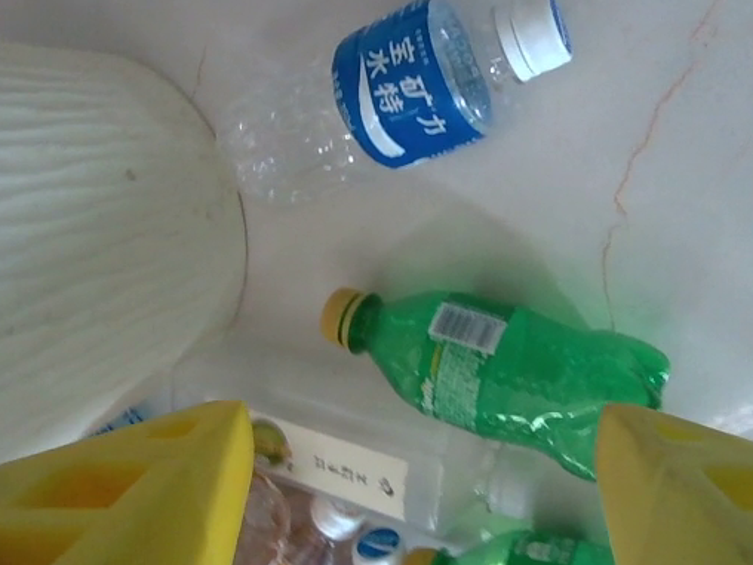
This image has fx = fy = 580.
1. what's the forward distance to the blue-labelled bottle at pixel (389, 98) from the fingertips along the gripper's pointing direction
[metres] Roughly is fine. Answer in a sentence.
Counting only the direction the gripper points, the blue-labelled bottle at pixel (389, 98) is ahead of the jaw tips by 0.15 m.
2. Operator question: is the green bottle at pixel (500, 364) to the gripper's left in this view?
No.
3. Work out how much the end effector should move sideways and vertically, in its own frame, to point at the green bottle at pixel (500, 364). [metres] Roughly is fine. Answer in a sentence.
It's 0.03 m to the right and 0.09 m down in the gripper's frame.
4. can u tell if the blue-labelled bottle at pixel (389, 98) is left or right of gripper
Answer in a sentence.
Relative to my fingers, the blue-labelled bottle at pixel (389, 98) is on my left.
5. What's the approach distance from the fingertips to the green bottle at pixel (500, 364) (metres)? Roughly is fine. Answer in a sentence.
Along the gripper's pointing direction, the green bottle at pixel (500, 364) lies ahead of the fingertips by 0.12 m.
